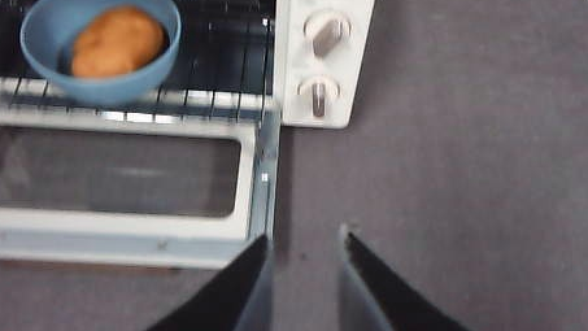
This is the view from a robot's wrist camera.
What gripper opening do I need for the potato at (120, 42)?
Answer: 7.4 centimetres
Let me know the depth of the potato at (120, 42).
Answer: 46.5 centimetres
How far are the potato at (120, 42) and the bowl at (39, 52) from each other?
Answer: 7.2 centimetres
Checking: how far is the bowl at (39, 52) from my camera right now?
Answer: 47.9 centimetres
